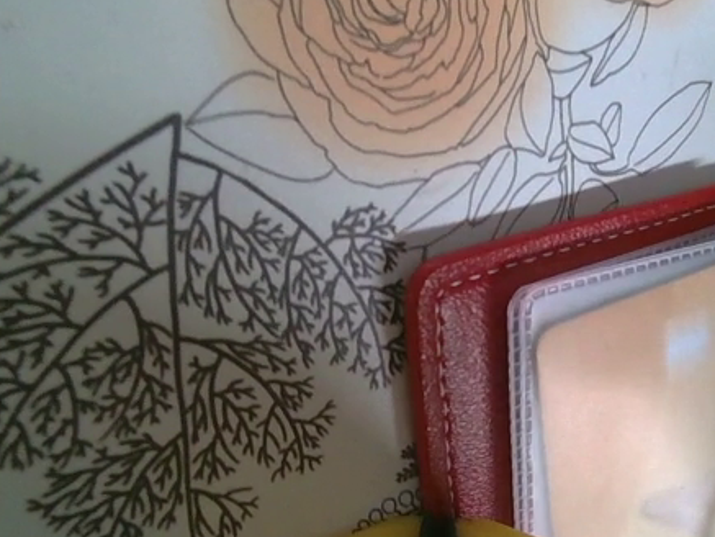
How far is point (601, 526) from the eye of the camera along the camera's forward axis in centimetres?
9.4

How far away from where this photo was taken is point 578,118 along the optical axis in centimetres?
8.6

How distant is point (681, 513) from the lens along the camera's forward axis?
100 millimetres

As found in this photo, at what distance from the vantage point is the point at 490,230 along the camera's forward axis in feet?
0.275

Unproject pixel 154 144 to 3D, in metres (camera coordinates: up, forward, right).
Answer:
(0.012, 0.064, -0.019)

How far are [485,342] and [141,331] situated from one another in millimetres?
41

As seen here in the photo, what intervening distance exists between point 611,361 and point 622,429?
0.013m

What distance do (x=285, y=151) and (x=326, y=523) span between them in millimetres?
47

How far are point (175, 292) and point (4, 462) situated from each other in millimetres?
23

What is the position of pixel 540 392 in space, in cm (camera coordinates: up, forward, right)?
(-1.7, 8.3, 2.5)

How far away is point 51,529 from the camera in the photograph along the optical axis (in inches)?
2.65

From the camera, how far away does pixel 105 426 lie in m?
0.068

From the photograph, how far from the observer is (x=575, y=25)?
3.27 inches

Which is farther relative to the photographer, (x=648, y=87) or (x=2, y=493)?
(x=648, y=87)

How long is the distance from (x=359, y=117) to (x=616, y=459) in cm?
6.2

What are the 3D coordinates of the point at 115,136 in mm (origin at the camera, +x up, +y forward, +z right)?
(12, 63, -22)

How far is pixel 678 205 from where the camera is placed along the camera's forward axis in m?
0.092

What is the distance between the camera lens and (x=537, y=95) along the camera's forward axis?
0.083 meters

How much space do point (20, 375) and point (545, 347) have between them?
5.9 centimetres

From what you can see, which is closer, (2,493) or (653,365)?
(2,493)
